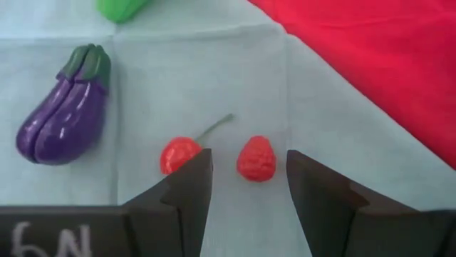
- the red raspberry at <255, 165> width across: 2 cm
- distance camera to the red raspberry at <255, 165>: 13 cm
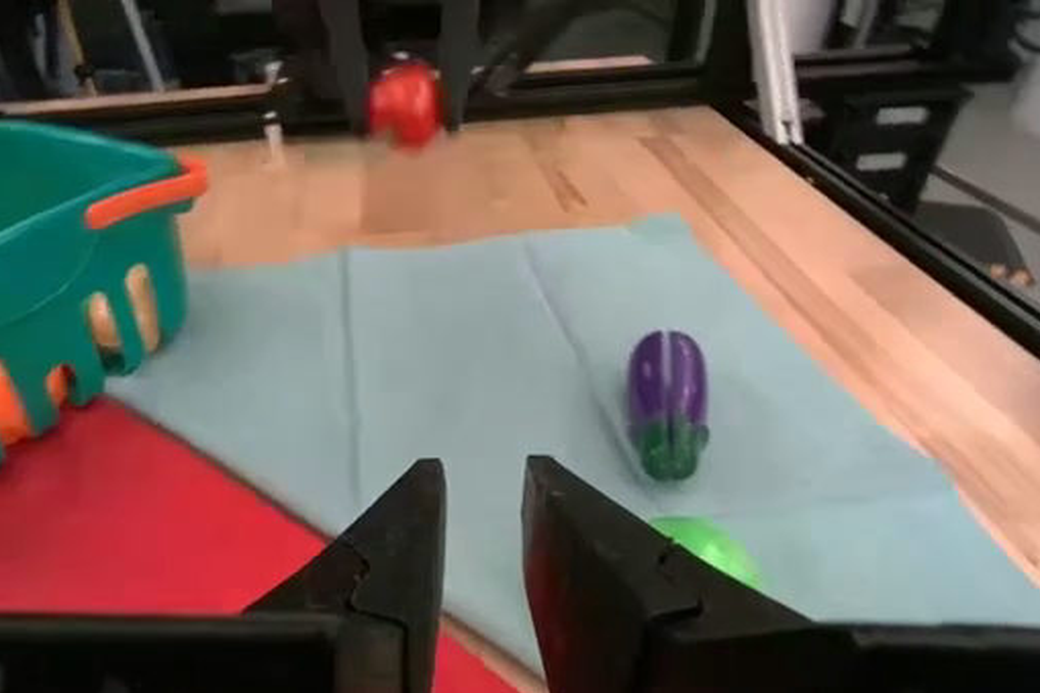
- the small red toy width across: 2 cm
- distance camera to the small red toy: 20 cm
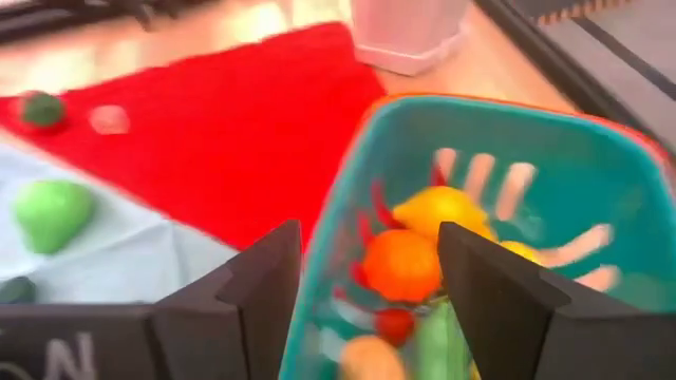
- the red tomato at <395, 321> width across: 3 cm
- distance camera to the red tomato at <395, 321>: 23 cm
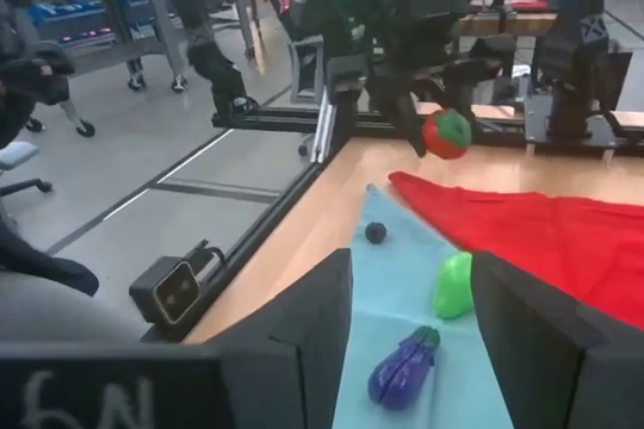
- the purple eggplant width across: 3 cm
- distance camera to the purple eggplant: 26 cm
